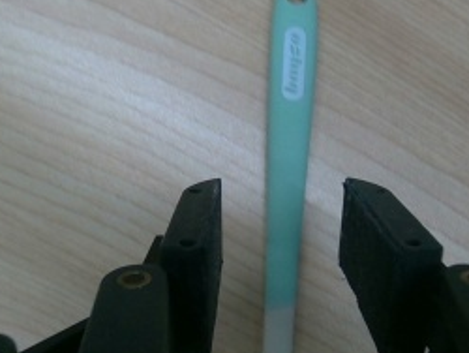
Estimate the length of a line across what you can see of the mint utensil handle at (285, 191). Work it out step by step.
Actual span ~ 1.3 cm
Edge pixels: (264, 190), (304, 192)
Apparent span = sqrt((304 - 264)**2 + (192 - 190)**2) = 40 px
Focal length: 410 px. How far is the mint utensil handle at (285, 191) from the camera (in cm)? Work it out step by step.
Distance from the camera = focal length * actual span / apparent span = 410 * 1.3 / 40 = 13.3 cm
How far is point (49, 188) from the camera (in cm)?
13.2
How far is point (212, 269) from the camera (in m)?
0.08
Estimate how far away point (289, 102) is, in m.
0.13
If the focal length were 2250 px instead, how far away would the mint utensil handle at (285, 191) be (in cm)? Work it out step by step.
Distance from the camera = focal length * actual span / apparent span = 2250 * 1.3 / 40 = 73.1 cm
